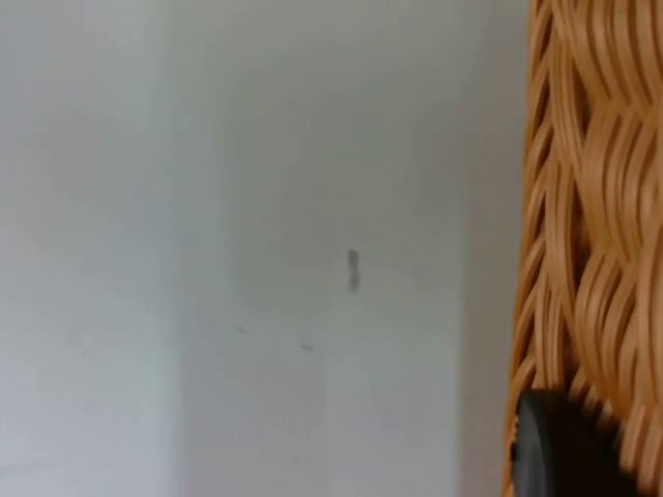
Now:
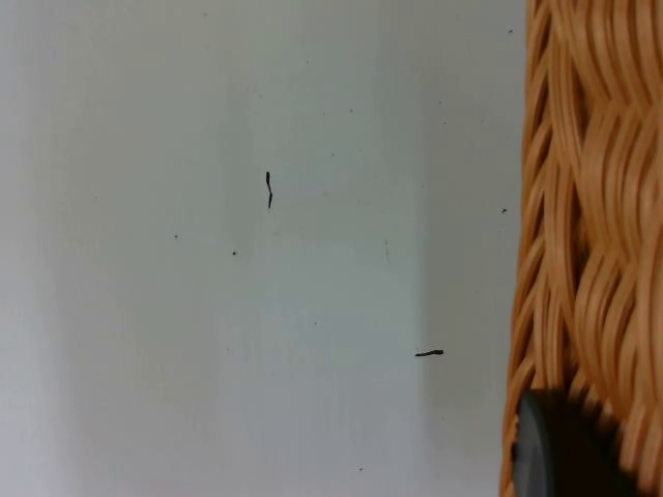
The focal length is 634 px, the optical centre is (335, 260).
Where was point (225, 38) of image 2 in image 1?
[310, 92]
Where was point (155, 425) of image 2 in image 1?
out of view
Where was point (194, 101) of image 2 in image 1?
[270, 169]
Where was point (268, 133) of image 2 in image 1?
[357, 205]
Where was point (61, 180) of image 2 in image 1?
[109, 268]
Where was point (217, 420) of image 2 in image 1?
out of view
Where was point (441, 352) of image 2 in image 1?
hidden
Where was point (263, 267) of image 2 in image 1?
[344, 366]
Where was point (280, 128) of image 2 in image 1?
[371, 200]
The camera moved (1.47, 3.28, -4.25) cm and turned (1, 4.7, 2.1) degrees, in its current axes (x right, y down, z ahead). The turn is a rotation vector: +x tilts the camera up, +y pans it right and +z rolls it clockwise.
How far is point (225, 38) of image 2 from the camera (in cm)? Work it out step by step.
Match in image 1: (310, 92)
Lens distortion: small
Corrected for the turn = (310, 92) rotated by (-1, -4.7, -2.1) degrees = (252, 105)
Shift in y = 105 − 38 = 67 px
Pixels from centre = 105 − 260 = -155 px
Depth = (focal length × move down − pixels from centre × move ahead) ÷ shift = (634 × 3.28 − (-155) × (-4.25)) ÷ 67 = (2079.52 − 658.75) ÷ 67 = 1420.77 ÷ 67 = 21.2 cm
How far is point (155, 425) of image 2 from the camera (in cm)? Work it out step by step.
Match in image 1: out of view, so can't triangulate
Depth by eye ≈ 22.6 cm
